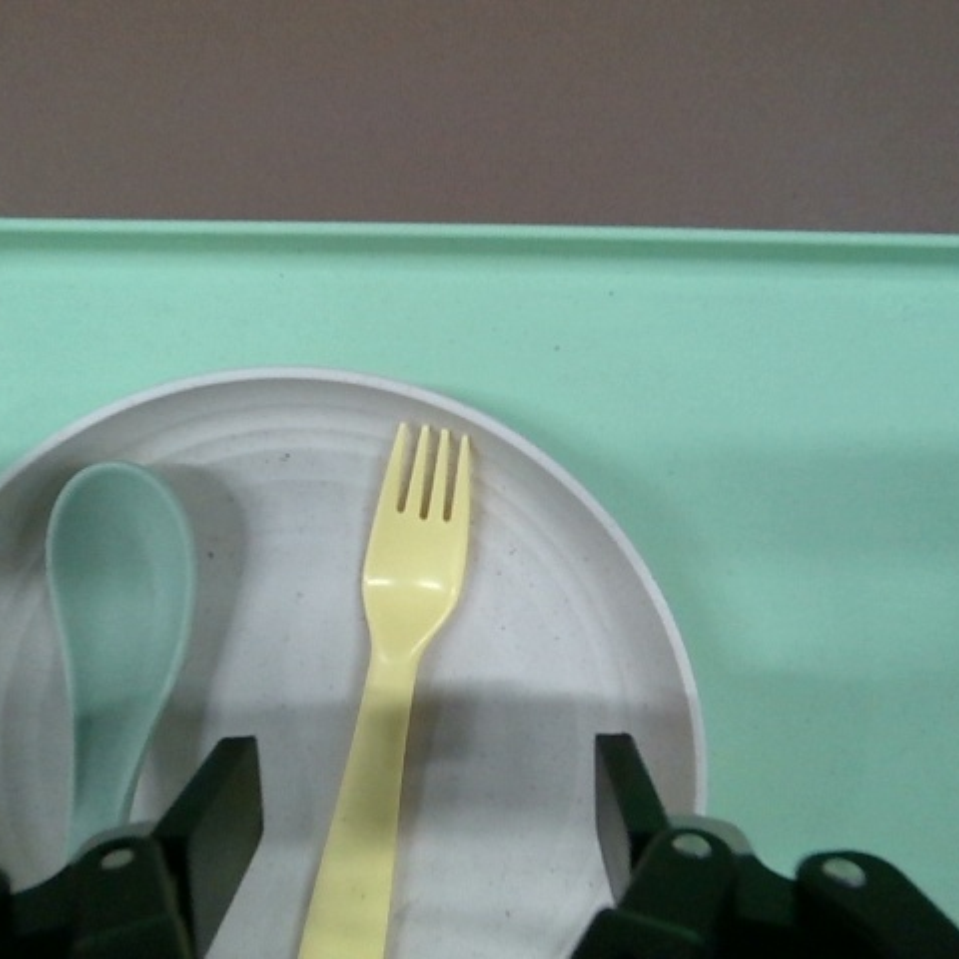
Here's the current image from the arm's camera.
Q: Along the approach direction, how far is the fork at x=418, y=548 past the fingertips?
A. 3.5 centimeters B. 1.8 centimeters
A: A
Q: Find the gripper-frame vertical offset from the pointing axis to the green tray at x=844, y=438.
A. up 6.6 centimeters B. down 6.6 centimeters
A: A
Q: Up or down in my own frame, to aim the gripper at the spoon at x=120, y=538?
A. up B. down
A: A
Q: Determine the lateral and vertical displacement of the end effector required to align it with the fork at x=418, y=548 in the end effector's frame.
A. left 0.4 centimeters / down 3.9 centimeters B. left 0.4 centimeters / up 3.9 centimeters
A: B
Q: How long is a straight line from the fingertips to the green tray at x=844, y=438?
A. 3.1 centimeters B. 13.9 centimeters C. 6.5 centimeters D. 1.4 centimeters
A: B
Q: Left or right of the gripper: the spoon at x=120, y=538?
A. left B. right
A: A
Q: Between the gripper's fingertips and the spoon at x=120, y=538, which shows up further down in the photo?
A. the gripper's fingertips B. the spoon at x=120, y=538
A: A
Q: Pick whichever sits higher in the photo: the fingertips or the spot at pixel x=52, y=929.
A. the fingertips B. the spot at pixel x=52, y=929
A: A
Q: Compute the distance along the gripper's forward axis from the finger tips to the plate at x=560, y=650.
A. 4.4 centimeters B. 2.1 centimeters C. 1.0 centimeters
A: A
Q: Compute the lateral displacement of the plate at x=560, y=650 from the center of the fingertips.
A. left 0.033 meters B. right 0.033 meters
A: B
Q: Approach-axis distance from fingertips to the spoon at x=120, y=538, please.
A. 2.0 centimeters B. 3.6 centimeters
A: B
